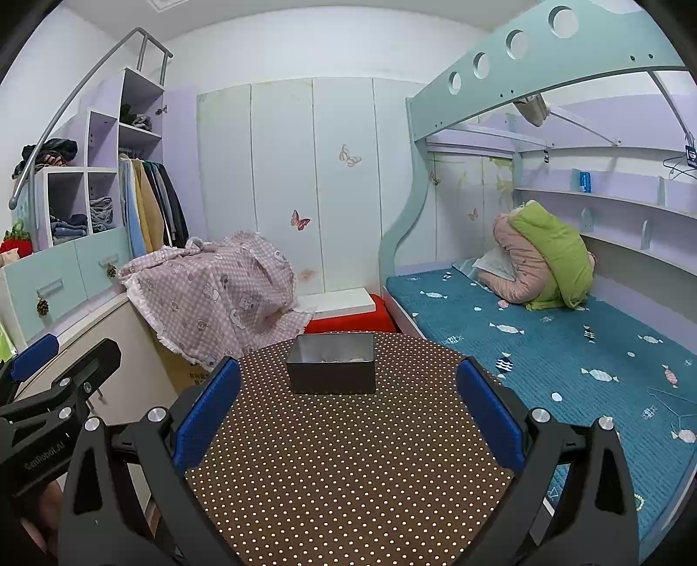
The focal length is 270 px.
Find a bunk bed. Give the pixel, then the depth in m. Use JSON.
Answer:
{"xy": [544, 331], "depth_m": 0.953}

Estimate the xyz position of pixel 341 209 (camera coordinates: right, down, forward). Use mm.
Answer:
(-40, -470, 1649)

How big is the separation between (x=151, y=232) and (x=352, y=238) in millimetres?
1202

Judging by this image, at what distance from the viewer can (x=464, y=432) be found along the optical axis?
0.307m

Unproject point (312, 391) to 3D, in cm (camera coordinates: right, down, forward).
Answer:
(-6.0, 18.0, 42.3)

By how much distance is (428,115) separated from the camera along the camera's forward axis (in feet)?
4.109

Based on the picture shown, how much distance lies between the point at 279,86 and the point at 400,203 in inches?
44.31

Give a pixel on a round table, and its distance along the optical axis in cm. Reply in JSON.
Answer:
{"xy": [349, 457], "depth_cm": 29.6}

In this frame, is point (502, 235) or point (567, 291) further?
point (502, 235)

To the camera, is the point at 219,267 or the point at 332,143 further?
the point at 332,143

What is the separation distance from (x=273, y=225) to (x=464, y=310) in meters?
1.215

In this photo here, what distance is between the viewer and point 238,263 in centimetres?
111.6

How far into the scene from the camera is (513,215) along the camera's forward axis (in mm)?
1270

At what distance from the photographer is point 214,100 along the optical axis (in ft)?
4.202

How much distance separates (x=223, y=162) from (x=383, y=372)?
5.187ft

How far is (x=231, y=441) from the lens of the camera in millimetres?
320

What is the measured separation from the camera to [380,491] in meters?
0.240

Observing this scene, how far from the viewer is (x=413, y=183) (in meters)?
1.633

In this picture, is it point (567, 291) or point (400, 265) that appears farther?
point (400, 265)

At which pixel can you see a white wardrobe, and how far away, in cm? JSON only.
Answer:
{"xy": [305, 183], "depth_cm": 156.7}
